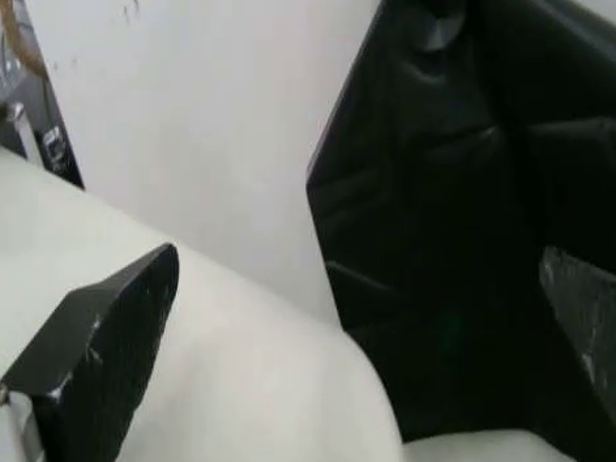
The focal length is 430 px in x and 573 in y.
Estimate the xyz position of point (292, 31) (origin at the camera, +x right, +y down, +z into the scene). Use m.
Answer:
(-0.016, -0.161, 0.463)

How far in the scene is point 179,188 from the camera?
660 millimetres

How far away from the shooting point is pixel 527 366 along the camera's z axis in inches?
14.59

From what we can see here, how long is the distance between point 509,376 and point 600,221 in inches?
5.82

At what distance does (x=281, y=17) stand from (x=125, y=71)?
0.321m

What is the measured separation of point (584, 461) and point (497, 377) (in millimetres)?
83

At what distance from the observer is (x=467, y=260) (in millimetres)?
383

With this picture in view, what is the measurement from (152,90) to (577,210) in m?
0.563

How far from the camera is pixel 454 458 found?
470mm

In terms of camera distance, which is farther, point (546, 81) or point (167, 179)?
point (167, 179)

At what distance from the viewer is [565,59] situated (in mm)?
278

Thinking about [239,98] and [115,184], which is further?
[115,184]

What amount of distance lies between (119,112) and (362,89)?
478 mm

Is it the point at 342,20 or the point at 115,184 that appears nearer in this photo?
the point at 342,20

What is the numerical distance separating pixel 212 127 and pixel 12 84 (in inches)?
58.36

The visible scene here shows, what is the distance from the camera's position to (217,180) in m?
0.601

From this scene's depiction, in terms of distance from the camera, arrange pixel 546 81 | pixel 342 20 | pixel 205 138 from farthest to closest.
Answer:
pixel 205 138, pixel 342 20, pixel 546 81

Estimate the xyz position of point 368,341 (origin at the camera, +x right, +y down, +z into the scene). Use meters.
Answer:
(0.065, 0.088, 0.449)

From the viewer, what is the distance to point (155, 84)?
628mm

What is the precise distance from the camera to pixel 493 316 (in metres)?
0.380

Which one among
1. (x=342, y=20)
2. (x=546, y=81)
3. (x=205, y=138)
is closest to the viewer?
(x=546, y=81)

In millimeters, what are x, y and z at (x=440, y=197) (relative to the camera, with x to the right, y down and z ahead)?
(120, -22, 384)

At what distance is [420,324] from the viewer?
0.422 meters
